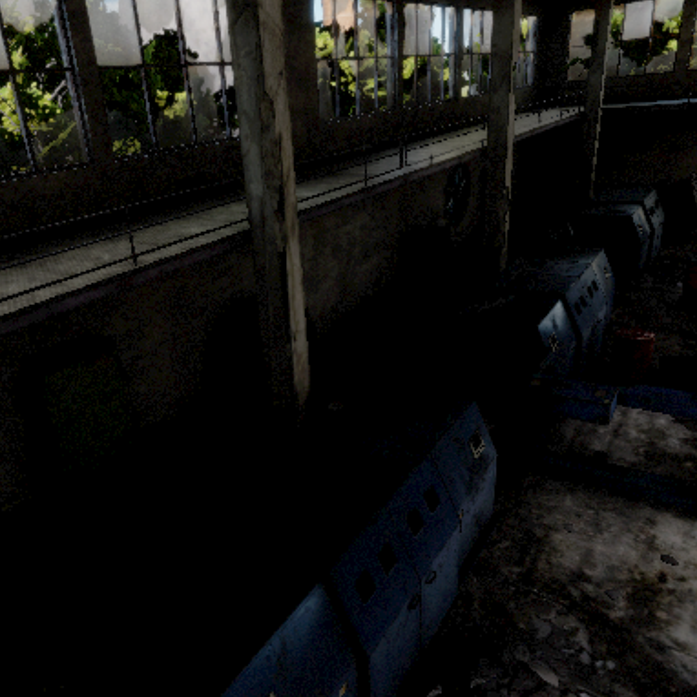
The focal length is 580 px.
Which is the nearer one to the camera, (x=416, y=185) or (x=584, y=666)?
(x=584, y=666)

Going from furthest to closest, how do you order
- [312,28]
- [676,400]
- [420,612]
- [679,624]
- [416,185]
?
[416,185] → [312,28] → [676,400] → [679,624] → [420,612]

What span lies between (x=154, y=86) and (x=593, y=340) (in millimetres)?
15700

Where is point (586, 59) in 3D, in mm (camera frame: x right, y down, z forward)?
(9782, -12262, 26280)

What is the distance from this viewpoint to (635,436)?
10.3 meters

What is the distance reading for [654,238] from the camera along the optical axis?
60.3ft

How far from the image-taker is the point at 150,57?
24.1 meters

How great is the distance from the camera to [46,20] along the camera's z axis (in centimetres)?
1668

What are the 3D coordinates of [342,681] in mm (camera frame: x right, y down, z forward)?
(-94, 2828, 5083)

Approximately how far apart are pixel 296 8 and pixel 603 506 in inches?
410

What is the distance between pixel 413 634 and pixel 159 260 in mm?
4799

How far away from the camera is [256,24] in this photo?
6462mm

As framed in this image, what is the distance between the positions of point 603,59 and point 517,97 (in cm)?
318

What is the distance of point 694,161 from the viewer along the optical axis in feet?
80.3

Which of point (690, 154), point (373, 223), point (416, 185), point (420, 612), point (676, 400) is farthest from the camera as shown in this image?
point (690, 154)

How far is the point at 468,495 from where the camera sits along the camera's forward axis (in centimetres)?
731

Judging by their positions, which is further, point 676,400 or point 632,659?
point 676,400

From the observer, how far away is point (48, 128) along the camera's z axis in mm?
16682

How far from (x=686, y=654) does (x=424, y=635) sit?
2618mm

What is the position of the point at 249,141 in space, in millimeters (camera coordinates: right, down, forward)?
(-1270, -2585, 7105)

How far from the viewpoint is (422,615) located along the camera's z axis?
20.7 ft

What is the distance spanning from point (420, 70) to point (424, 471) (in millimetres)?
23291

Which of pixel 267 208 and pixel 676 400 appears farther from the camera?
pixel 676 400
